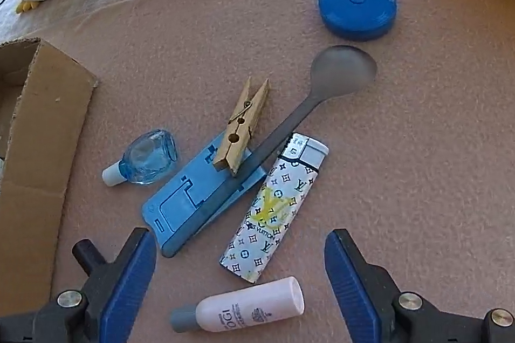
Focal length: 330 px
If you reflected this image in a mirror held along its side edge, would the reflection show the clothespin to the left or right of the blue disc?

right

Pick the item nearer the photo's left edge: the blue disc or the clothespin?

the clothespin

Should a planner that only sees the left half of the picture be able to grasp the cardboard box located at (20, 107)?

yes

